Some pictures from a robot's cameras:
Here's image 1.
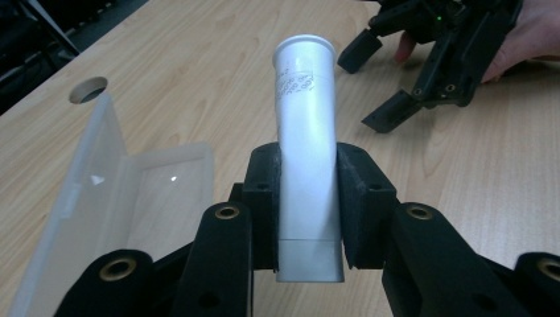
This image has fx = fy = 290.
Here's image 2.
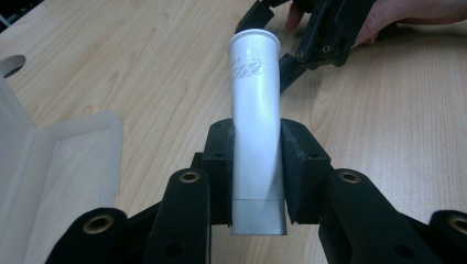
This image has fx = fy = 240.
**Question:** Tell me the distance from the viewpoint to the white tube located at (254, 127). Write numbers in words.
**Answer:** ninety-seven millimetres

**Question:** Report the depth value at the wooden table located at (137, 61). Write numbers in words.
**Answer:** two hundred seventy-eight millimetres

